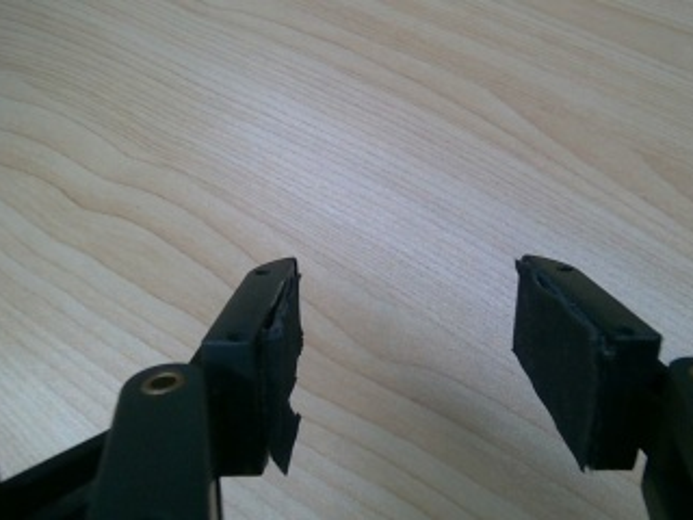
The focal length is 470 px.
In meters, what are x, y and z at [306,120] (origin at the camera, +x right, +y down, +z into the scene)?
(-0.016, -0.058, 0.195)

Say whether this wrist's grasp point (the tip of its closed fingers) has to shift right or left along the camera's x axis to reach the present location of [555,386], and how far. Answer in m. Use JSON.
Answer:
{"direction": "right", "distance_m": 0.023}

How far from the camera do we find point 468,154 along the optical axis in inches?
7.08

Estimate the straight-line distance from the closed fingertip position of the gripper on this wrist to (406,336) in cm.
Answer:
4.7

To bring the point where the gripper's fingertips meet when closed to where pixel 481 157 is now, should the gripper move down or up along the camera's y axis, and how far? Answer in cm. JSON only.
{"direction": "up", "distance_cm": 4.8}

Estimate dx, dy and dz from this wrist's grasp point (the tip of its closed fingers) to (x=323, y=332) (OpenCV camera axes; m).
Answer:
(-0.022, 0.016, 0.048)

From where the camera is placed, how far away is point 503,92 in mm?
189

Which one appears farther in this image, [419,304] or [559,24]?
[559,24]

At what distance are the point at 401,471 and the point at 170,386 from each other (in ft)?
0.310

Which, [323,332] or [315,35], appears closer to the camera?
[323,332]

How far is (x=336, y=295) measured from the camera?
164 mm

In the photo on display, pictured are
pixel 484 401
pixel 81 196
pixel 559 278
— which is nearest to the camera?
pixel 559 278

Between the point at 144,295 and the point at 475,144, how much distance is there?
0.137 meters

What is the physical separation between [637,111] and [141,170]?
0.199 metres

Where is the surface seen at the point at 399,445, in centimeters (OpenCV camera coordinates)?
(1.6, 5.7, 14.3)

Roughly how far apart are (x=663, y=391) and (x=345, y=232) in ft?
0.396

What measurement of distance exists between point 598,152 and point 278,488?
0.163 meters

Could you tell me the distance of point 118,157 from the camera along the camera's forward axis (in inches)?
7.84

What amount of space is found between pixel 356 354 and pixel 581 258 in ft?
0.276

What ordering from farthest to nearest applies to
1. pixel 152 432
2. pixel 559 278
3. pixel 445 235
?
1. pixel 445 235
2. pixel 559 278
3. pixel 152 432

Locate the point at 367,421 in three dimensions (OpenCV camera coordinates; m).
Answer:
(0.007, 0.050, 0.147)

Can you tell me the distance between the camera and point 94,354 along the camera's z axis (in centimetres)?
16.6

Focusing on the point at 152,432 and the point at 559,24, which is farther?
the point at 559,24

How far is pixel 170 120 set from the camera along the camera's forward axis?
20.4 centimetres

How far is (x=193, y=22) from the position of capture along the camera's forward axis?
0.741 feet

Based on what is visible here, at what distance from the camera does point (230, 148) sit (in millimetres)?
194

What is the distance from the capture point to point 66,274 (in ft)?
0.592
